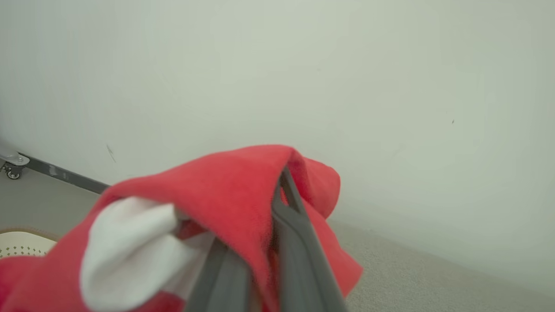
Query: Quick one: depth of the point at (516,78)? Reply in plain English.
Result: In this image, the depth of the point at (516,78) is roughly 61.7 centimetres.
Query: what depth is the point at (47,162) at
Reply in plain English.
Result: As far as I can tell, the point at (47,162) is 85.1 centimetres from the camera.
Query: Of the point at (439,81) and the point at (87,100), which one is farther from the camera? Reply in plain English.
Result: As for the point at (87,100) and the point at (439,81), the farther away is the point at (87,100).
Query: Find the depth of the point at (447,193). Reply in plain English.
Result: The image puts the point at (447,193) at a depth of 74.4 centimetres.
